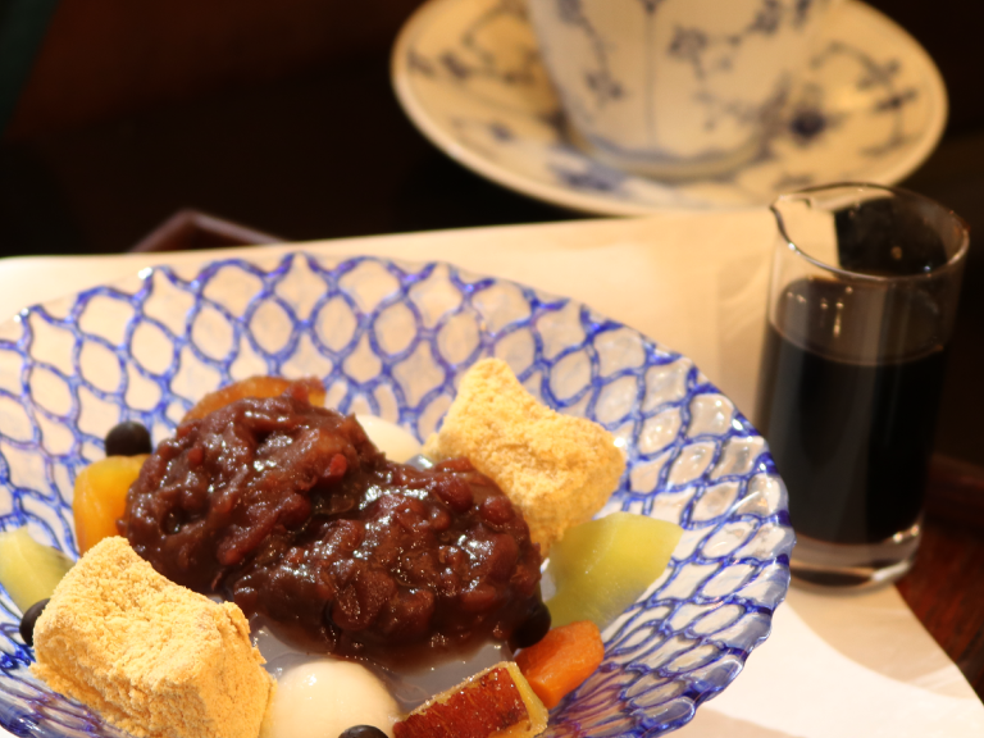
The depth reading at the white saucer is 578 mm.
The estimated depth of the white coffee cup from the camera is 536 mm.
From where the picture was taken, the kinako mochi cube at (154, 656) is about 347 mm away.
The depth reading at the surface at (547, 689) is 372 mm.
